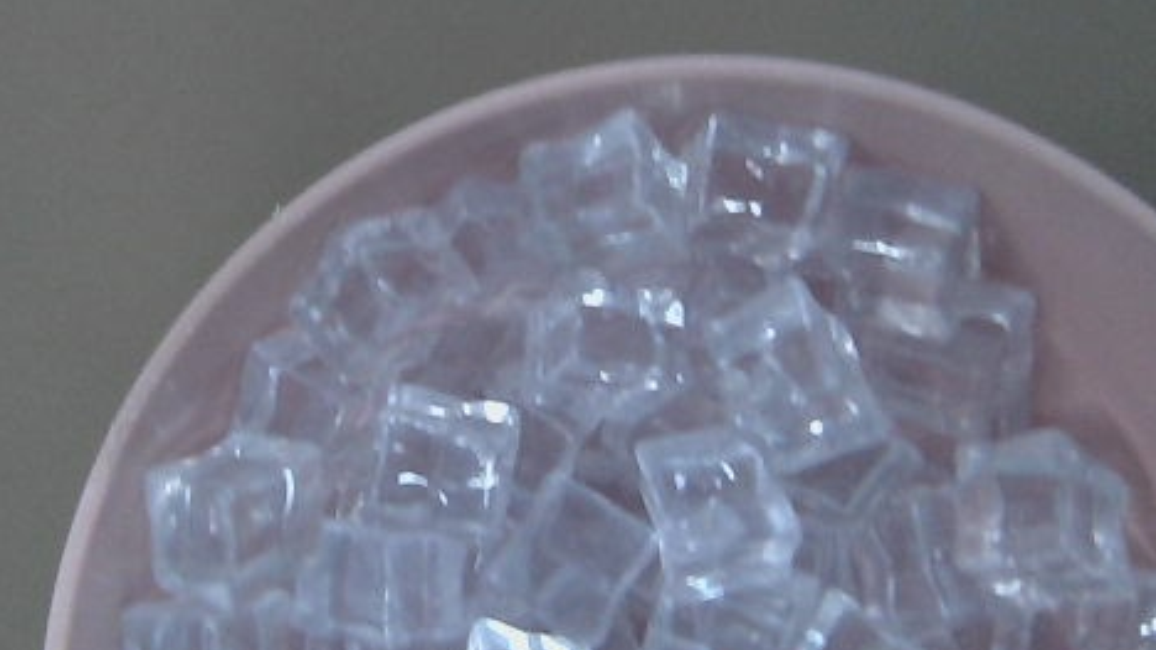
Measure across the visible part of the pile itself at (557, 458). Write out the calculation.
Actual span ≈ 15.4 cm
Opposite edges: (191, 458), (1090, 458)
Span in the image = 1090 - 191 = 899 px
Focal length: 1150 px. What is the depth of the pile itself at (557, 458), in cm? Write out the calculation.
Depth = focal length × actual span / span in the image = 1150 × 15.4 / 899 = 19.7 cm
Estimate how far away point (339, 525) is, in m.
0.200
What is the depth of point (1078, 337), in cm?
20.2
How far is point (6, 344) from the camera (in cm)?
27.8
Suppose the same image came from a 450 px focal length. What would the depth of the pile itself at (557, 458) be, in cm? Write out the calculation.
Depth = focal length × actual span / span in the image = 450 × 15.4 / 899 = 7.7 cm
